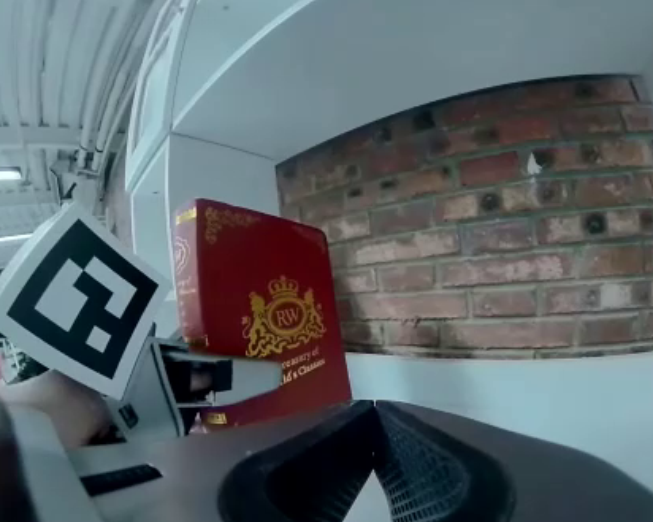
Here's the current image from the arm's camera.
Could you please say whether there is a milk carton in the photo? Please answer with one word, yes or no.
No
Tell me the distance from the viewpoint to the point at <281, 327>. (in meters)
0.225 meters
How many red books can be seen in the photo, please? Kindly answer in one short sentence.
There is one red book.
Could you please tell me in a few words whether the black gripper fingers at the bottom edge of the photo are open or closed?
Closed, tips together
